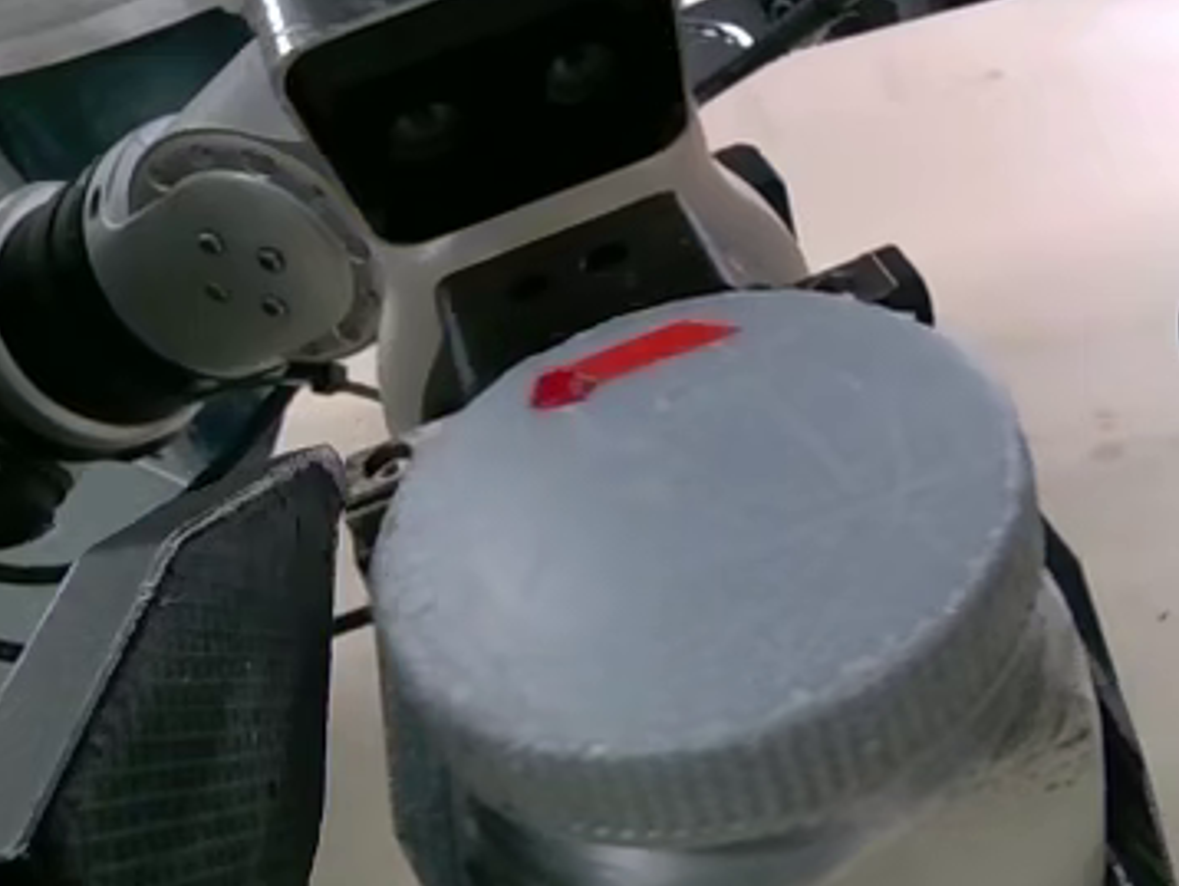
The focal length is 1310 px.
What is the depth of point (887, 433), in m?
0.087
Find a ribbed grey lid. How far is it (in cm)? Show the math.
Pixel: (696, 604)
Edge pixels: (381, 626), (1038, 516)
Size in pixels = sqrt((1038 - 381)^2 + (626 - 516)^2) = 666 px
Physical size ≈ 4.3 cm
Distance = focal length * physical size / size in pixels = 1310 * 4.3 / 666 = 8.5 cm
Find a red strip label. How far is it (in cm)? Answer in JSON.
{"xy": [564, 383], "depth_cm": 10.3}
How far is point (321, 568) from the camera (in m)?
0.095
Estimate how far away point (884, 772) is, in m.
0.075
